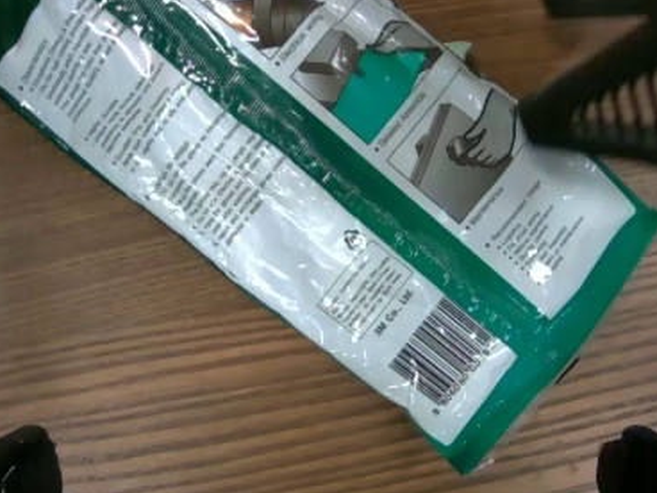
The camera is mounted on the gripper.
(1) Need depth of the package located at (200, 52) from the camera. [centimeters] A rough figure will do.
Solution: 21 cm
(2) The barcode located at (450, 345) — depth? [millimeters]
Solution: 232 mm
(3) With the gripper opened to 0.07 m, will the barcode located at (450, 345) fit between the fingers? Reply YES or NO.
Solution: YES
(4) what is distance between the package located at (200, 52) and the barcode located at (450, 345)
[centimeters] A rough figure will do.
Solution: 15 cm
